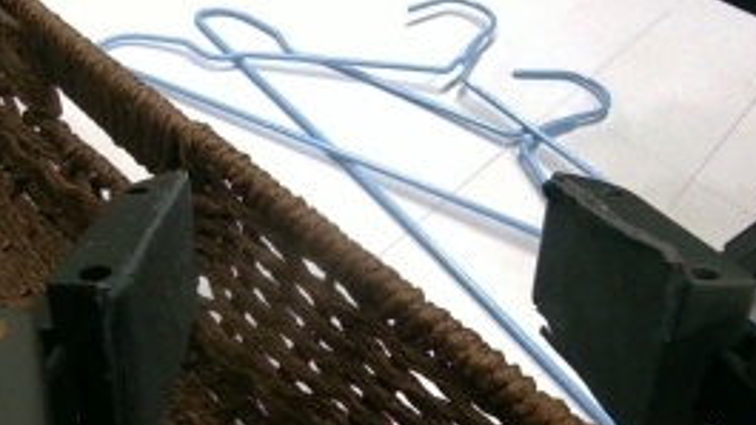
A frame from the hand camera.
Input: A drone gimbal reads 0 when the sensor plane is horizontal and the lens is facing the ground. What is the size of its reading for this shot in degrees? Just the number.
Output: 44
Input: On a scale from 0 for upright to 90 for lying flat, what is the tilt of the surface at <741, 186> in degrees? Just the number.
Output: 90
